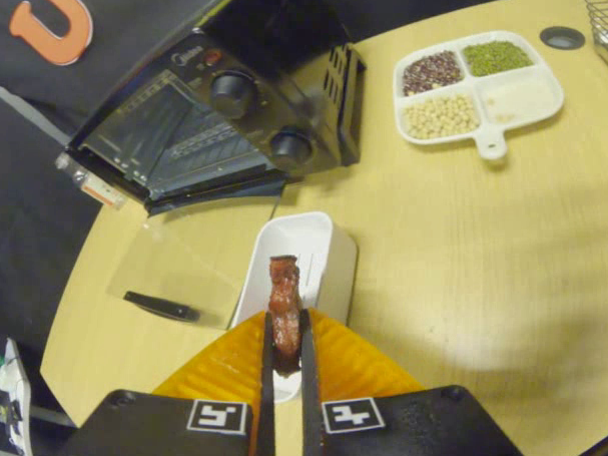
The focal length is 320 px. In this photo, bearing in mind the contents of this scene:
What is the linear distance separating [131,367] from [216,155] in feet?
1.150

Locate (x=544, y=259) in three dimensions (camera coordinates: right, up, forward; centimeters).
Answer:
(15.9, -3.1, 16.9)

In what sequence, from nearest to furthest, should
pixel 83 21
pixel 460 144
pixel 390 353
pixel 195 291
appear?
pixel 390 353 → pixel 460 144 → pixel 195 291 → pixel 83 21

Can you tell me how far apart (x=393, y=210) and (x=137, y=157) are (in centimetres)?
37.1

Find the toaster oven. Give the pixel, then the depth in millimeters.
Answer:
(230, 111), 218 millimeters

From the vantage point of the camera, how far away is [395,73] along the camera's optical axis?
1.009 ft

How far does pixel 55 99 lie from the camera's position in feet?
2.208

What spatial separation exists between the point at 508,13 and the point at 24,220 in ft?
4.122

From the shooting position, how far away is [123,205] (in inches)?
24.74

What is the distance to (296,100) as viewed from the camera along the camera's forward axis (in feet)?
0.731

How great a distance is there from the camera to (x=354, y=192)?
0.288 metres

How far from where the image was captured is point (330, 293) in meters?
0.211

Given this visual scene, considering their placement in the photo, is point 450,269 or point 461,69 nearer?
point 450,269

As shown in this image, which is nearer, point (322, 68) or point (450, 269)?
point (450, 269)

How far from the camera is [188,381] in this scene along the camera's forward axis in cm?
8.8

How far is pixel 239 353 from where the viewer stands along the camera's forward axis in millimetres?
109

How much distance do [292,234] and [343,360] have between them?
0.167m

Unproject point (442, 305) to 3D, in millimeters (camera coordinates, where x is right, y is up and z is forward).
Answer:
(93, -63, 200)
